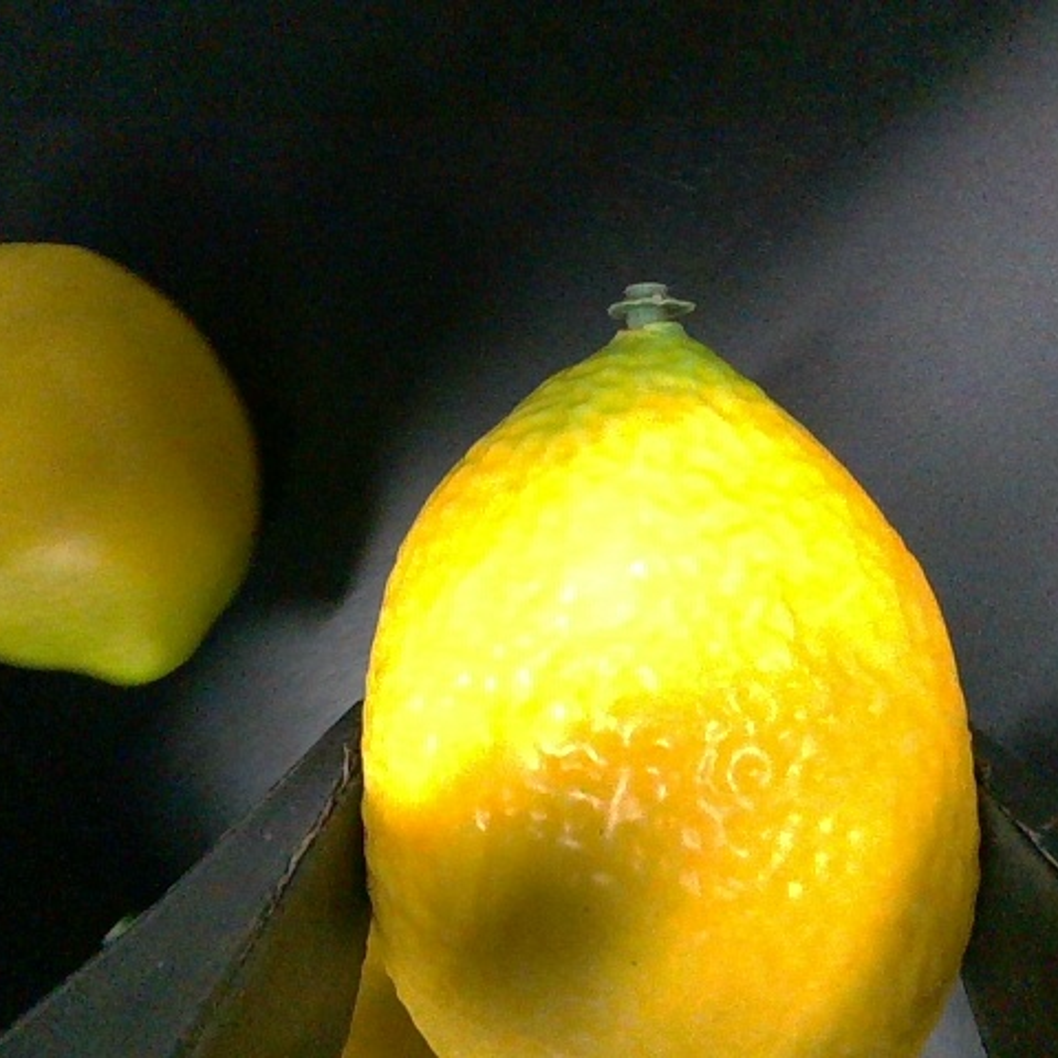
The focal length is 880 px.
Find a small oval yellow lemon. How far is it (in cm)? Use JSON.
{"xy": [671, 662], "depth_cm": 6.9}
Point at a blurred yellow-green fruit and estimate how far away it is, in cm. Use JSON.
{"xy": [54, 463], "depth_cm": 12.6}
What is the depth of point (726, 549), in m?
0.07
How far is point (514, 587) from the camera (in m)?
0.07
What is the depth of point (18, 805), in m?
0.18
